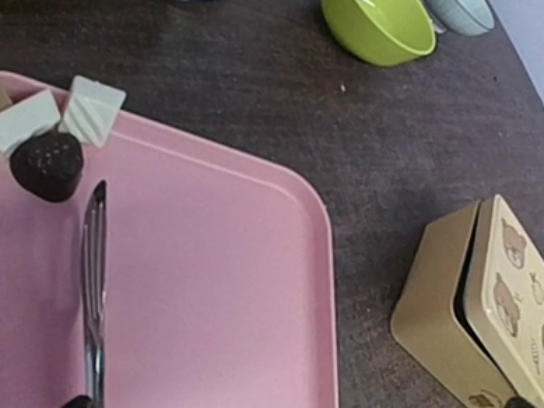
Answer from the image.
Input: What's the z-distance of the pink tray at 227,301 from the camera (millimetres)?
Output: Around 231 millimetres
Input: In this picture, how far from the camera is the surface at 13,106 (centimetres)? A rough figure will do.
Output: Around 18 centimetres
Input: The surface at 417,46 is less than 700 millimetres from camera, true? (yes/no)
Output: Yes
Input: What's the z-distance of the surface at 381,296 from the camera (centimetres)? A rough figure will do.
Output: Around 30 centimetres
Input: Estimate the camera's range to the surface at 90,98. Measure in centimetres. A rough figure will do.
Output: Around 20 centimetres
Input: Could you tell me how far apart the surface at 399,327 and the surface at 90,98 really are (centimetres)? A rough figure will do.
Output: Around 22 centimetres
